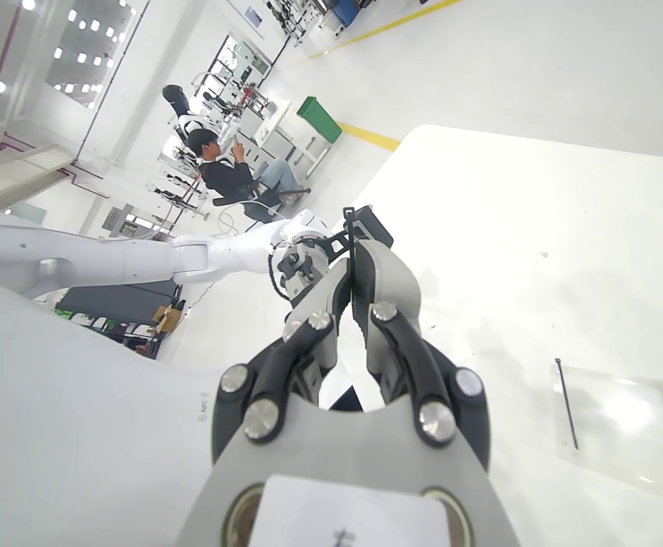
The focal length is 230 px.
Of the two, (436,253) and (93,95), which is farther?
(93,95)

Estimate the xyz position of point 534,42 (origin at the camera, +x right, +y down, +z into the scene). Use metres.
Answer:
(1.102, -1.287, 1.392)

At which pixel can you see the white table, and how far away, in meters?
(491, 206), 0.444 meters

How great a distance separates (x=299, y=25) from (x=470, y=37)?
4.846m

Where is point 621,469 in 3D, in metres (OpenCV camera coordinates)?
(0.277, 0.219, 0.233)

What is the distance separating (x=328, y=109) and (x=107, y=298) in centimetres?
426.3

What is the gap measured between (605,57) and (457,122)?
0.668 m

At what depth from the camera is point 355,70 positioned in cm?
314.9

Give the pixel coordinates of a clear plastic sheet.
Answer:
(611, 415)

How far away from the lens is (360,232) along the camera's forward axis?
30.3 cm

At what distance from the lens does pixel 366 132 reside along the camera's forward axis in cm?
229.0

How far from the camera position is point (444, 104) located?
1.689 m

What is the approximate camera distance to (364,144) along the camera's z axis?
2.222m

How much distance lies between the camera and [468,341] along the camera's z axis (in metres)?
0.374

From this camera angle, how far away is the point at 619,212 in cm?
31.8

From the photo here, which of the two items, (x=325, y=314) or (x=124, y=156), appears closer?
(x=325, y=314)

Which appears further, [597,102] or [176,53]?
[176,53]

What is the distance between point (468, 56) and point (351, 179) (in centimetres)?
124.2

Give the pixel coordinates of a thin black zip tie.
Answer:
[348,213]

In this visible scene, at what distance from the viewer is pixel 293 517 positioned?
0.045 m
